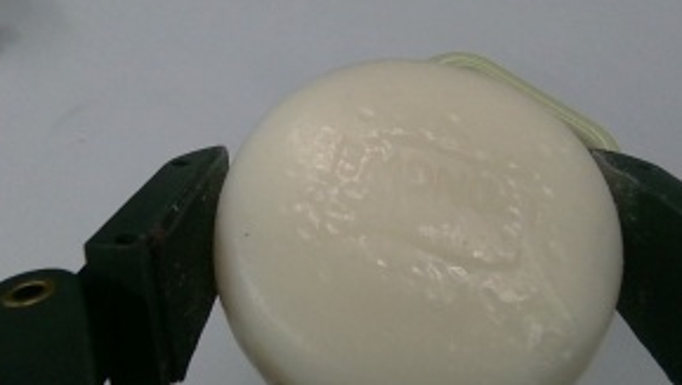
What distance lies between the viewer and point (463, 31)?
0.816ft

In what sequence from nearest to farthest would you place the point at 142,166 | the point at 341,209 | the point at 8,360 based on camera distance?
the point at 8,360 < the point at 341,209 < the point at 142,166

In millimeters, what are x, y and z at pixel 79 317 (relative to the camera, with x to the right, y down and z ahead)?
(-31, 15, 63)

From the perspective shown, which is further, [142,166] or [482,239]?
[142,166]

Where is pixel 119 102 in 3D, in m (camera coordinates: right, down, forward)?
(-0.106, -0.043, 0.247)

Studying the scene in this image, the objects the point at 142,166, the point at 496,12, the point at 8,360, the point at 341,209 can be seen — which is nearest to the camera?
the point at 8,360

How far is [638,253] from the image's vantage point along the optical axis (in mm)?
82

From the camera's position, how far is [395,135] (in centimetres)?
8.1

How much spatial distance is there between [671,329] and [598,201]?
21 millimetres

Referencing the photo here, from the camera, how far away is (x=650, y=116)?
213 mm

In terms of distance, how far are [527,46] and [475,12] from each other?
3.3 cm

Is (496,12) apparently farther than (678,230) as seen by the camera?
Yes

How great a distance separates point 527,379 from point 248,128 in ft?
0.603

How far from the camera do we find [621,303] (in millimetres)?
86

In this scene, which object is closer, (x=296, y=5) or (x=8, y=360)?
(x=8, y=360)

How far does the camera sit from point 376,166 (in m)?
0.079

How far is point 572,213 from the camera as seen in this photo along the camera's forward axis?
0.251ft

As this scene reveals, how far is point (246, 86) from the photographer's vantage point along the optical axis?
24.5 centimetres

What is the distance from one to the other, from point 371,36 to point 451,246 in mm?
199

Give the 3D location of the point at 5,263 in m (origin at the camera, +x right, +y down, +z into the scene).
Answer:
(-0.132, 0.028, 0.210)

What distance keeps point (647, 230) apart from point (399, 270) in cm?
4.1

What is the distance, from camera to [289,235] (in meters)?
0.077

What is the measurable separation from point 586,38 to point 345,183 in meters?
0.212
